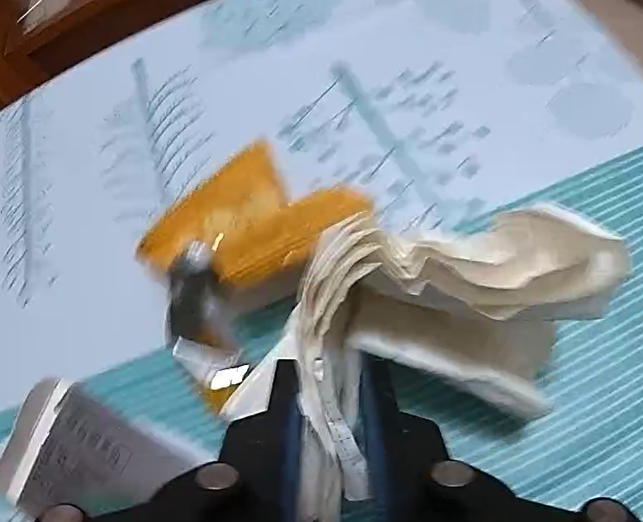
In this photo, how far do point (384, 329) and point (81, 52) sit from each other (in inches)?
45.33

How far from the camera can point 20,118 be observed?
0.858ft

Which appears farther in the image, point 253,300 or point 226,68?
point 226,68

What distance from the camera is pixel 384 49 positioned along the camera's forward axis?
21.9cm

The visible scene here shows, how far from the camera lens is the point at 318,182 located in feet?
0.637

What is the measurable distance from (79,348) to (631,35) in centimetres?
144.5

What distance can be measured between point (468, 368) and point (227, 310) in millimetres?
85

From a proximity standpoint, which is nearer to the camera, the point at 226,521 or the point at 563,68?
the point at 226,521

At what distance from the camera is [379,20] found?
0.748 feet

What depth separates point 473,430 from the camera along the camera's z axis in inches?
5.80

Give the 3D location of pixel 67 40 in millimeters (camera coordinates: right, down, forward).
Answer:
(-570, -492, 960)

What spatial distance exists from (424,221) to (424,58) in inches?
3.31

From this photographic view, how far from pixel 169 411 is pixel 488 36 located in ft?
0.689

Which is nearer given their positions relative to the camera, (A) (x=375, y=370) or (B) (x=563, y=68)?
(A) (x=375, y=370)

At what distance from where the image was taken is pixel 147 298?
0.624 ft

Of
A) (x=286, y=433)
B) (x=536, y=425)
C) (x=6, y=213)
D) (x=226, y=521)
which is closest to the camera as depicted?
(x=226, y=521)

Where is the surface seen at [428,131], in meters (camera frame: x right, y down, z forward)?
(0.043, -0.051, 0.195)

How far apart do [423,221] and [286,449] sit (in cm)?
10.9

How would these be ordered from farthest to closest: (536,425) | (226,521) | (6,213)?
1. (6,213)
2. (536,425)
3. (226,521)

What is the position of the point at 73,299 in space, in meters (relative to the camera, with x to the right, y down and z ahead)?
(-0.105, 0.017, 0.198)

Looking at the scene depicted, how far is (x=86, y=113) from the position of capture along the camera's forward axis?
24.5cm

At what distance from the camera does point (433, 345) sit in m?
0.131

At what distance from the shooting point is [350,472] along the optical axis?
0.109m
